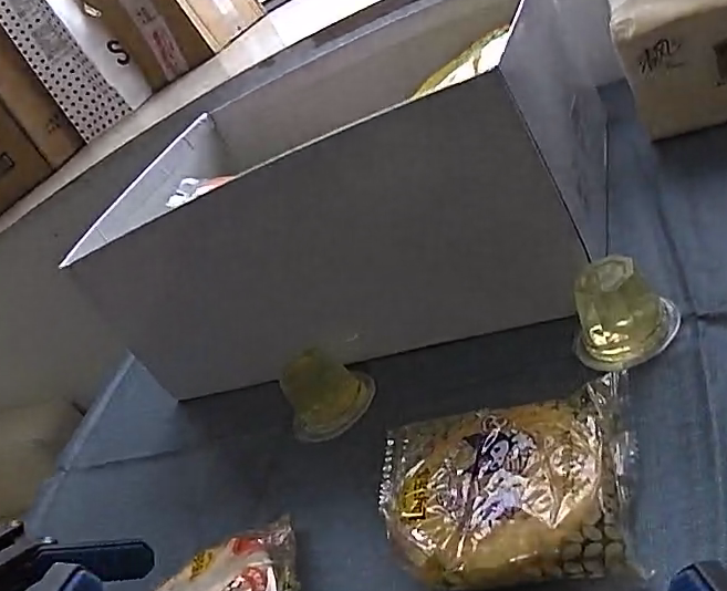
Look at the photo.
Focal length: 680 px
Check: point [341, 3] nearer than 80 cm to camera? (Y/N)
Y.
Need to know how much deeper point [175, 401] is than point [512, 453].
21.3 cm.
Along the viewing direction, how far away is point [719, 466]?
20.1 cm.
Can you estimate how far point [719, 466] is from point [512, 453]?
7.4 cm.
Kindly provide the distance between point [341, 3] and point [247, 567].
54.0 cm.
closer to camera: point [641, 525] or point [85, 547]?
Point [641, 525].
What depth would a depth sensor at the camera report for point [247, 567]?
24.1 cm.
